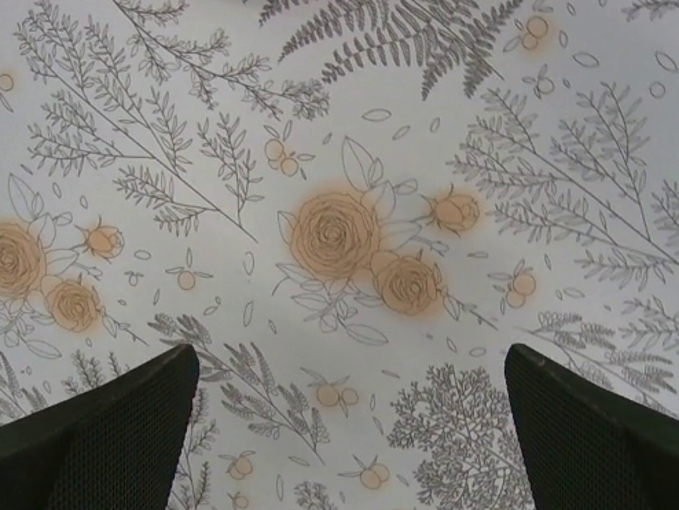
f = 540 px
Let me know the depth of pixel (x=587, y=250).
(a) 23 centimeters
(b) 12 centimeters
(c) 6 centimeters
(d) 3 centimeters
(a) 23 centimeters
Work out how far pixel (x=396, y=186) is from the camera's viewpoint.
(a) 25 centimeters
(b) 35 centimeters
(a) 25 centimeters
Is pixel (x=176, y=213) nearer to the camera than pixel (x=598, y=129), or the other way round?
(a) pixel (x=598, y=129)
(b) pixel (x=176, y=213)
(a) pixel (x=598, y=129)
Can you tell how far pixel (x=54, y=77) is from the camera?
(a) 27 centimeters
(b) 12 centimeters
(a) 27 centimeters
How far off is pixel (x=308, y=18) from whoever took this picture?
(a) 11 centimeters
(b) 24 centimeters
(b) 24 centimeters
